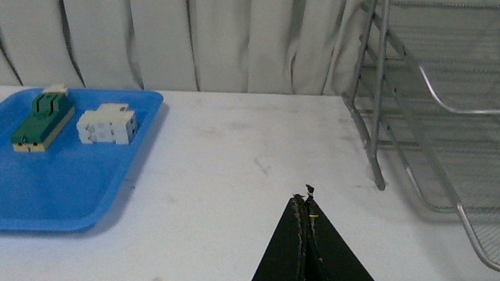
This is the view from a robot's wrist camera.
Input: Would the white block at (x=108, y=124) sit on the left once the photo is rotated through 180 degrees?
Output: no
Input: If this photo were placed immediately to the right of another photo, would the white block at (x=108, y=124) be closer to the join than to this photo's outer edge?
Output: yes
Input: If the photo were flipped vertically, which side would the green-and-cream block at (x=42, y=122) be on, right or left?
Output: left
